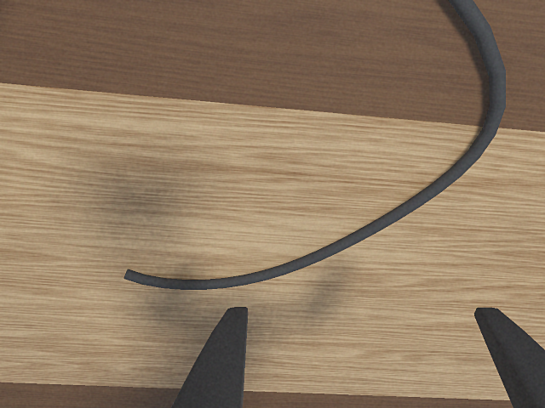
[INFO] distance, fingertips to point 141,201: 12.9 cm
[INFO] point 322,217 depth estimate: 21.8 cm
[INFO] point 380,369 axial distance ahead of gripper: 9.5 cm
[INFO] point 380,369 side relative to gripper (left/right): right
